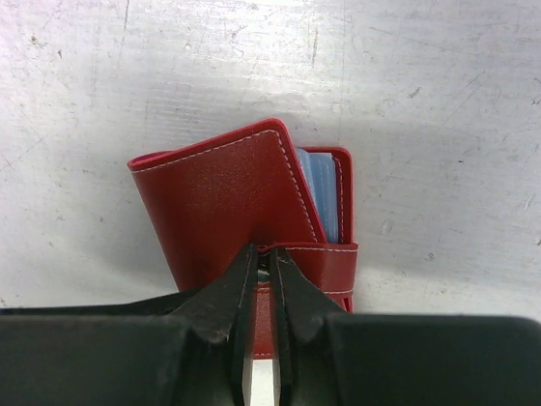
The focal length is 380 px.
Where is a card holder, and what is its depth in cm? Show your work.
Location: (218, 194)
Edge pixels: (141, 194), (351, 219)
Apparent size = √((351 - 141)² + (219 - 194)²) = 211 px
True size ≈ 8.2 cm
Depth = focal length × true size / apparent size = 380 × 8.2 / 211 = 14.8 cm
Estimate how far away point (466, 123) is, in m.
0.125
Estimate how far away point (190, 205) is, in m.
0.146
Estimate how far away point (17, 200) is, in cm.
18.8
